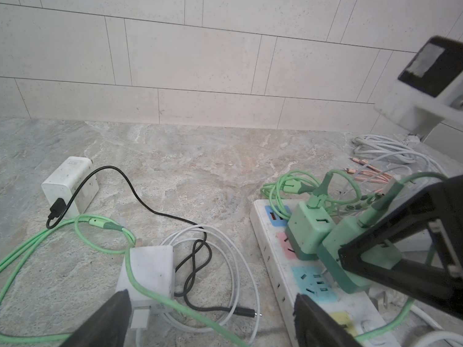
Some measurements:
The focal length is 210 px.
Q1. If a tape measure were stretched from the white adapter near (x=60, y=184) to the white power strip near (x=295, y=276), which way would it unroll in the image, left or right?
a) right
b) left
A1. a

Q2. If we cropped this photo down to only its left half, would the white adapter near (x=60, y=184) still be in it?
a) yes
b) no
A2. a

